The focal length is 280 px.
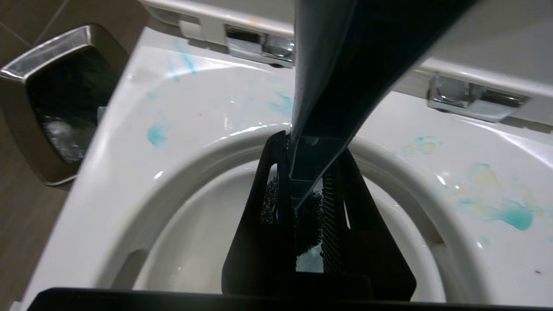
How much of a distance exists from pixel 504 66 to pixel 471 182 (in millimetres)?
85

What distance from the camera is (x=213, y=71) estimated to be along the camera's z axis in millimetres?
243

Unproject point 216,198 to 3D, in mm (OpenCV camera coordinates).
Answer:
(-65, 44, 296)

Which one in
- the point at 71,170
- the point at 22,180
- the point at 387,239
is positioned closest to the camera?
the point at 387,239

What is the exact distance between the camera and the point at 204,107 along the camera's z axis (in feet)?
0.773

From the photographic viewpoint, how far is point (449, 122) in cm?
22.1

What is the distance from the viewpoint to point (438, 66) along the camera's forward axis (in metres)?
0.200

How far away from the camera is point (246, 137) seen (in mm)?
235

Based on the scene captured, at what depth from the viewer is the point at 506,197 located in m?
0.206

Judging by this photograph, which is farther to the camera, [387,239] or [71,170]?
[71,170]

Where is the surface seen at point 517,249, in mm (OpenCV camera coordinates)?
(171, 66, 196)

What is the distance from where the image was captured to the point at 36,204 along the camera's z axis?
53.4 centimetres

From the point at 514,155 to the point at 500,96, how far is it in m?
0.048

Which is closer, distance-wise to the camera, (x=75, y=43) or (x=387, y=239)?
(x=387, y=239)

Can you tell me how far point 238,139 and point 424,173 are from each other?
150 mm

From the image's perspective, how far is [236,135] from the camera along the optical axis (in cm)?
23.2

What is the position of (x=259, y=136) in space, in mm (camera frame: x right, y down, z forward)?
(-15, -17, 236)

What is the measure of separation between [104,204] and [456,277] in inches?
11.56

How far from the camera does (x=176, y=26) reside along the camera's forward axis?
25.8 centimetres

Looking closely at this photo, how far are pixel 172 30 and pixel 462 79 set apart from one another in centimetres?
24.6

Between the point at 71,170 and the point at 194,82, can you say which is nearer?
the point at 194,82

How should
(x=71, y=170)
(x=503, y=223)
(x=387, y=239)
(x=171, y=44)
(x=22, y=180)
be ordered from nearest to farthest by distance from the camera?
(x=387, y=239) → (x=503, y=223) → (x=171, y=44) → (x=71, y=170) → (x=22, y=180)

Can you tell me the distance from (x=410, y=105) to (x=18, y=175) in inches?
24.60
